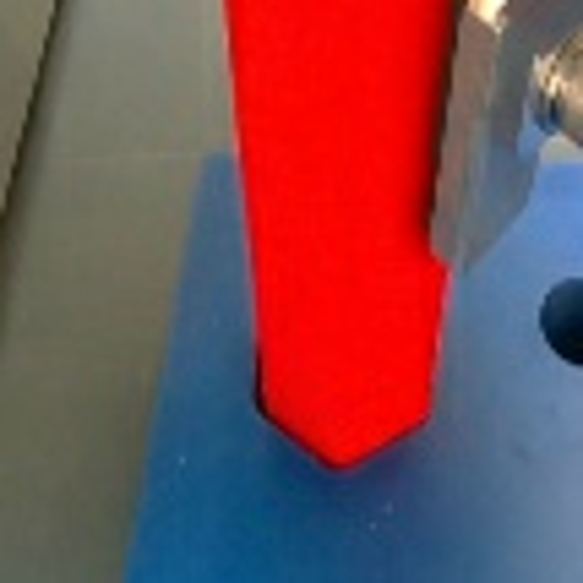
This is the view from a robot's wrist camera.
**What depth would a depth sensor at the camera report for the spot at (144, 242)?
A) 0.604m B) 0.274m C) 0.896m D) 0.407m**
B

**Find which of the spot at (405, 405) and the spot at (40, 536) lies farther from the camera.
A) the spot at (40, 536) B) the spot at (405, 405)**
A

**What's the depth to the spot at (547, 509)?
A) 0.334m B) 0.084m C) 0.168m D) 0.665m**
C

**Is the spot at (89, 313) less than 0.42m away from where the picture was taken?
A) No B) Yes**
B

